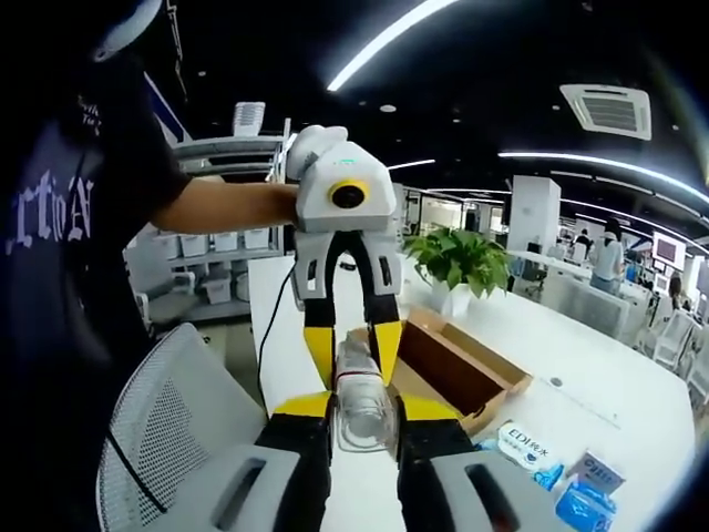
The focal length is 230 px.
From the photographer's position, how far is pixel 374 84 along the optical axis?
6.851 ft

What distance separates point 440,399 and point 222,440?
1.244 feet

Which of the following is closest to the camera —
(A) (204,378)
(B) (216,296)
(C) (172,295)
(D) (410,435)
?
(D) (410,435)

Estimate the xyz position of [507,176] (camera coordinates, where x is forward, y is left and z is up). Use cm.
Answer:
(482.5, -371.2, 285.5)

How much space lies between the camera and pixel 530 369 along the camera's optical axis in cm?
47.1

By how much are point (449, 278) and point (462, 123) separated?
3.619 meters

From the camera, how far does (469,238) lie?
2.140 feet

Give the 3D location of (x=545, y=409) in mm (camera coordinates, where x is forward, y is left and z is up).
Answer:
(330, -376, -260)

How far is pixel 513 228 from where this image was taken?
15.845 feet

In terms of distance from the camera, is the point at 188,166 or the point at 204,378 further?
the point at 188,166

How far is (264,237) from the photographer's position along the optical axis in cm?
213.3

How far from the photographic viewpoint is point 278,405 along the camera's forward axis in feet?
1.199

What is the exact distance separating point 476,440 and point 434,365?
0.184 meters

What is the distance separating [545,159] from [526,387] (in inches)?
206.83

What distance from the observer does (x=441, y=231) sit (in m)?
0.739

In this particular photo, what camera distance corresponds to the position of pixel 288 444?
0.060m

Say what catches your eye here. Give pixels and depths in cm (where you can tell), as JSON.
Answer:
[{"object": "potted plant", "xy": [454, 261], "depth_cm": 68.5}, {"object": "brown cardboard shoe box", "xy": [471, 371], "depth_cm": 36.6}, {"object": "white table", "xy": [620, 388]}, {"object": "bottle", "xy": [361, 421], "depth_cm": 8.9}]

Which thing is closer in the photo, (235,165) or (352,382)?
(352,382)
